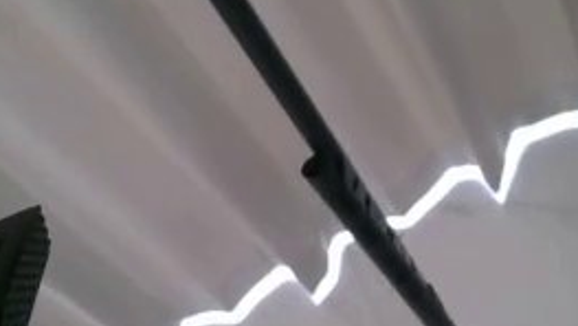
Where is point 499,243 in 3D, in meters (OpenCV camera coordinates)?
(0.381, 0.147, 1.298)

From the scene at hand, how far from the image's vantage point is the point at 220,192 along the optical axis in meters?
1.30

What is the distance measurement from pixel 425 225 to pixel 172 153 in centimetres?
51.6

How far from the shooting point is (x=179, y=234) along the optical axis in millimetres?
1350

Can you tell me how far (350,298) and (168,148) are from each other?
1.513 ft

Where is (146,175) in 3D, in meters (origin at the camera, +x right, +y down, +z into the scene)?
(-0.254, 0.022, 1.253)

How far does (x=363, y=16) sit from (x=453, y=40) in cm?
17.1

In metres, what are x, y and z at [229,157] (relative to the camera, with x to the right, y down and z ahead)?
(-0.108, -0.008, 1.272)

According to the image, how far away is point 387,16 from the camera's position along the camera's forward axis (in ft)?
3.91

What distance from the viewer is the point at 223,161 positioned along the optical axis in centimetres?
127.3

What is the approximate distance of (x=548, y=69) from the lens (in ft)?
4.32

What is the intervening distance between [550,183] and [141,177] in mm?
744

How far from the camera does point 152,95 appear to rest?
116.8cm

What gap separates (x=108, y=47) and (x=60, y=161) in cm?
22.6

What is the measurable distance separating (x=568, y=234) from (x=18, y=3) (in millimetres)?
962

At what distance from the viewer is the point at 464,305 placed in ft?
4.09

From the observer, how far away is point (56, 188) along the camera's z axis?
4.032ft

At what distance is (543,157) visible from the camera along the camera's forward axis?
4.497 ft

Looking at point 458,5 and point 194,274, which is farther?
point 194,274
